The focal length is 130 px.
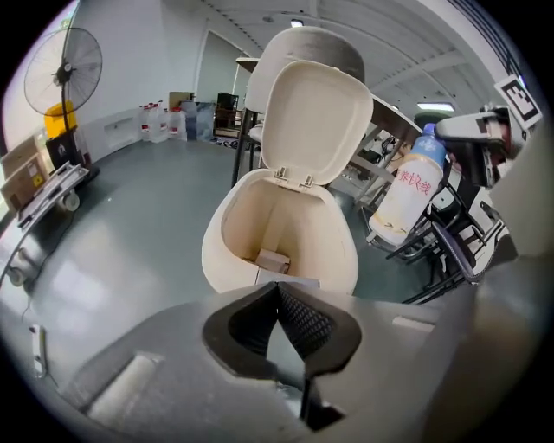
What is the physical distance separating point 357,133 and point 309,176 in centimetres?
13.8

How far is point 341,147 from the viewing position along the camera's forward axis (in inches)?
9.41

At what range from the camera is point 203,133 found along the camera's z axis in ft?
7.061

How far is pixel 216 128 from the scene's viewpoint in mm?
2821

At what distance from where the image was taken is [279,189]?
32.4 cm

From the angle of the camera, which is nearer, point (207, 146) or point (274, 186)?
point (274, 186)

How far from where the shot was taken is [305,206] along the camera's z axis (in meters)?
0.347

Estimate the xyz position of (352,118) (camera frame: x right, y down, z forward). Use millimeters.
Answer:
(148, -194, 194)

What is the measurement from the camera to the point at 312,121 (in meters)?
0.218

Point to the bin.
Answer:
(286, 234)

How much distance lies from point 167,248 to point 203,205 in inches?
12.86

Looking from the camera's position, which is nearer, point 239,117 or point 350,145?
point 350,145

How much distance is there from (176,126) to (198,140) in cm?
77.4

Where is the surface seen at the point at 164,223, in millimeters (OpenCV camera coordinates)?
(-577, 23, 561)

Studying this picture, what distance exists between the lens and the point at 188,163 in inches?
41.14

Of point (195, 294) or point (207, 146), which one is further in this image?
point (207, 146)

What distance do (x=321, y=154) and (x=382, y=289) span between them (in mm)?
838

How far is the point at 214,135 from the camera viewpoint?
2830 millimetres
